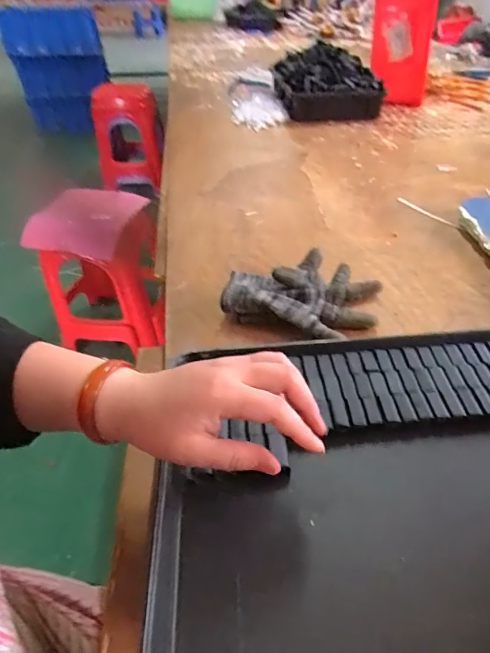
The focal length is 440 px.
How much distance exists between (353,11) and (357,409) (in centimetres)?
264.8

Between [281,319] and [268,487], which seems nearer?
[268,487]

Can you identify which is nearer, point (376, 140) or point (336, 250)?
point (336, 250)

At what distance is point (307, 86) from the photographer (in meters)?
1.189

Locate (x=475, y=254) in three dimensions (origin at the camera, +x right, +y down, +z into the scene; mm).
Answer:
(322, -96, 600)

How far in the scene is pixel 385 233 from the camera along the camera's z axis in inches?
26.76

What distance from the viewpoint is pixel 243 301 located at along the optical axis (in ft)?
1.661

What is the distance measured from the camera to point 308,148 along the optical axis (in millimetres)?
1004

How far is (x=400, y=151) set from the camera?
98.7 cm

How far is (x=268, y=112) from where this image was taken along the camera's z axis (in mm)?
1212

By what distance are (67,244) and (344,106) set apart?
0.887 meters

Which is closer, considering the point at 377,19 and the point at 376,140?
the point at 376,140

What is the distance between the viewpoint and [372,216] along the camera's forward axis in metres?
0.731

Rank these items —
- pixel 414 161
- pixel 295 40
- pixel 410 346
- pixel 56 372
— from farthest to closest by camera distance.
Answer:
pixel 295 40
pixel 414 161
pixel 410 346
pixel 56 372

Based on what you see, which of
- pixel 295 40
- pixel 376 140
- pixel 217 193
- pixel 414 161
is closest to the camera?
pixel 217 193

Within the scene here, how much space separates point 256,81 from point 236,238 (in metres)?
1.051

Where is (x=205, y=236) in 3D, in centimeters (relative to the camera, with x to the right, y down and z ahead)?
(-5.4, -13.3, 71.9)

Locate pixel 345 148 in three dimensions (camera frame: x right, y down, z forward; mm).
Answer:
(232, -386, 1031)

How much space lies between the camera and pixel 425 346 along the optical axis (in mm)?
440

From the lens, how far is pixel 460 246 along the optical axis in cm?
63.0

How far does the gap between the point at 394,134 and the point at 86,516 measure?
1.302 meters

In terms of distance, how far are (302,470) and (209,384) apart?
12.7 centimetres

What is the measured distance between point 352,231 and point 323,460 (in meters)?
0.436
